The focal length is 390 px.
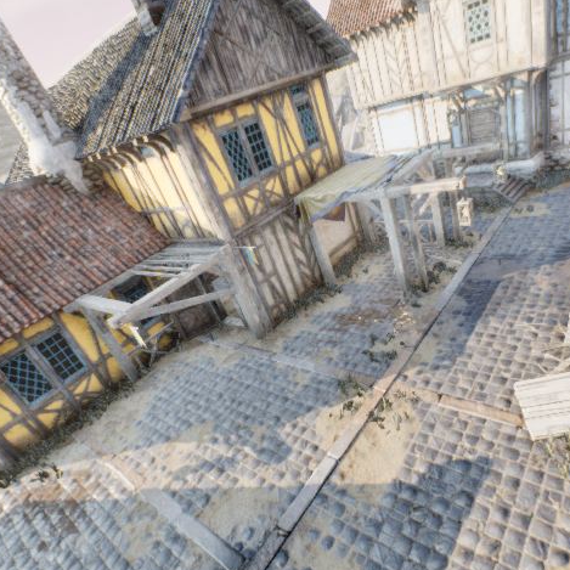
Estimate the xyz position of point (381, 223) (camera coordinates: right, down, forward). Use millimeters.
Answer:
(3430, -2152, 13575)

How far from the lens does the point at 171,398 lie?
10.2m

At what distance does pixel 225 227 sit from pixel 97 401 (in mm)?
5966

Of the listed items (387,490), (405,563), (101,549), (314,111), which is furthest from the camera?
(314,111)

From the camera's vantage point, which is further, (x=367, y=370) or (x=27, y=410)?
(x=27, y=410)

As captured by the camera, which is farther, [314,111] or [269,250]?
[314,111]

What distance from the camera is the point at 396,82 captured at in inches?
673

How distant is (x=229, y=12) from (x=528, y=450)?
10909 millimetres

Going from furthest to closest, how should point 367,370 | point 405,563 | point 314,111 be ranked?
point 314,111, point 367,370, point 405,563

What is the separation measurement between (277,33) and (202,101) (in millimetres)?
3309

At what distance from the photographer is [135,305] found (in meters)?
8.45

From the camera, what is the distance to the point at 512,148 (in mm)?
14165

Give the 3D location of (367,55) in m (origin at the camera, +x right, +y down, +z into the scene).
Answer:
(3.73, -10.09, 17.46)

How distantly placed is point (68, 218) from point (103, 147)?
257 cm

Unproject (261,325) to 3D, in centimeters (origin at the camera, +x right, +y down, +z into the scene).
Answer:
(-61, 117, 1116)

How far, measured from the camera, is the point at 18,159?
17.2m

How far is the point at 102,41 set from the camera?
44.8 feet

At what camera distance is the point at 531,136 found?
1360 centimetres

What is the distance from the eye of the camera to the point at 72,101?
14.2 meters

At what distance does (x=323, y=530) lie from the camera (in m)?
5.71

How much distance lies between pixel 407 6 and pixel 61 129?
12.2 metres

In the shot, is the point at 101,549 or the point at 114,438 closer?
the point at 101,549

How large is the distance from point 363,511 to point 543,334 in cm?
511
